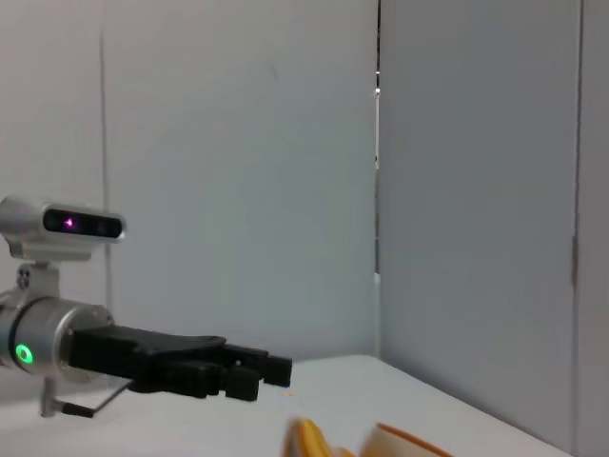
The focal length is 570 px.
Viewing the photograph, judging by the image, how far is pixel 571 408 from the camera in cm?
64.6

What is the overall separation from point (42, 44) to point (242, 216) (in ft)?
1.14

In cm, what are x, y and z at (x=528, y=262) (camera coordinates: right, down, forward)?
(26.0, 3.9, 69.2)

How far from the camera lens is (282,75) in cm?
88.6

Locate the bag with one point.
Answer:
(400,442)

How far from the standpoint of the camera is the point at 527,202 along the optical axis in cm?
68.9

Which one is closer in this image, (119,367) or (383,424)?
(119,367)

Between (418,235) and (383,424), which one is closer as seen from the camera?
(383,424)

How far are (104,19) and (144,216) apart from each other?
265 millimetres

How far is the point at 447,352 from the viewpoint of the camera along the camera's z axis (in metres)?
0.84

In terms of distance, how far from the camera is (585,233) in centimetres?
61.9

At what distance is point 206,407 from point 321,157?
42.0 centimetres

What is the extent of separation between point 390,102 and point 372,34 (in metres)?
0.12

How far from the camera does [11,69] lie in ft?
2.37

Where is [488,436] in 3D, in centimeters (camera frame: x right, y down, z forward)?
(20.8, 24.2, 68.0)

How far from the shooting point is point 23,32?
2.379 feet

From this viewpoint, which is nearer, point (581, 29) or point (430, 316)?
point (581, 29)

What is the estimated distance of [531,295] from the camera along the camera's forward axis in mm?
689
